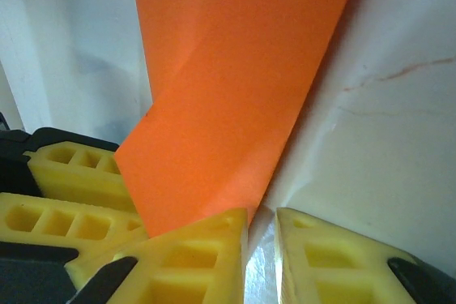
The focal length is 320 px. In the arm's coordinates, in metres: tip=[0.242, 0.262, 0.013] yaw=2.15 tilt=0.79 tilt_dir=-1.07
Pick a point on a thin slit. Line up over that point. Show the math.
Thin slit: pixel (261, 213)
Where the gripper would land: (269, 217)
Offset right in the picture ≈ -0.004 m
Offset up in the picture ≈ 0.000 m
Picture right, in the arm's axes = (cos(yaw), sin(yaw)) = (cos(2.15), sin(2.15)) = (-0.547, 0.837)
Picture up, in the arm's axes = (-sin(yaw), cos(yaw)) = (-0.837, -0.547)
Move = offset right × picture right + offset up × picture up = -0.004 × (-0.547, 0.837) + 0.000 × (-0.837, -0.547) = (0.002, -0.003) m
New position = tip + move = (0.242, 0.262) + (0.002, -0.003) = (0.244, 0.259) m
Length of the move = √(0.002² + (-0.003)²) = 0.004 m
Lined up before moving (within 0.02 m)? 0.004 < 0.02, so yes
